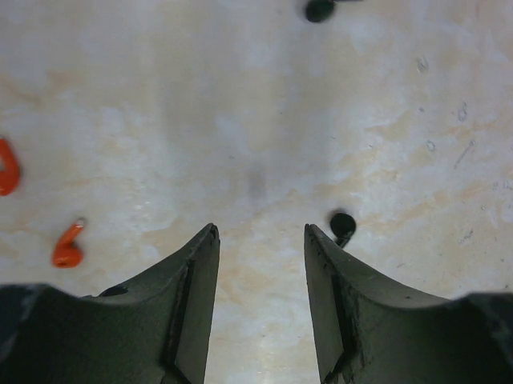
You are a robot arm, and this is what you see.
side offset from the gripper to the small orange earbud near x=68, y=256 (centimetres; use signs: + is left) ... +11.8
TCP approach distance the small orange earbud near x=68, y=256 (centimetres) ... 0.9
